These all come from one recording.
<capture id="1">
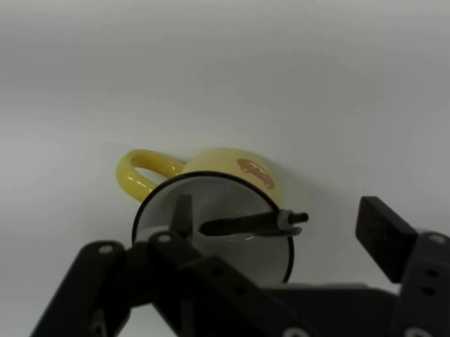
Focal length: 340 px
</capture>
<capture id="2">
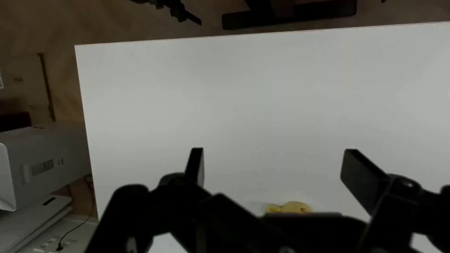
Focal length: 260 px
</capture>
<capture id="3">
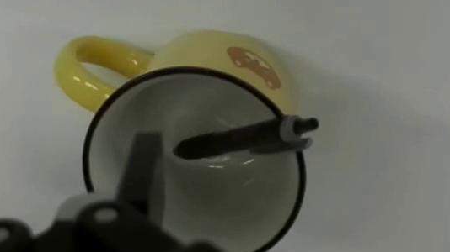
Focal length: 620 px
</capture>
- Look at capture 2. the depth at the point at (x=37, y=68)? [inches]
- about 66 inches
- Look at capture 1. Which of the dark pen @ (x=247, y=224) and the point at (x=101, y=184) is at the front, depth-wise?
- the dark pen @ (x=247, y=224)
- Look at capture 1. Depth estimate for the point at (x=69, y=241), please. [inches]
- about 12 inches
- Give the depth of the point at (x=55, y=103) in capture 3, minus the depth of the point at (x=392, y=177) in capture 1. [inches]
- 4 inches
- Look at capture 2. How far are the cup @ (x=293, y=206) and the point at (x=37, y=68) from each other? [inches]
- about 72 inches
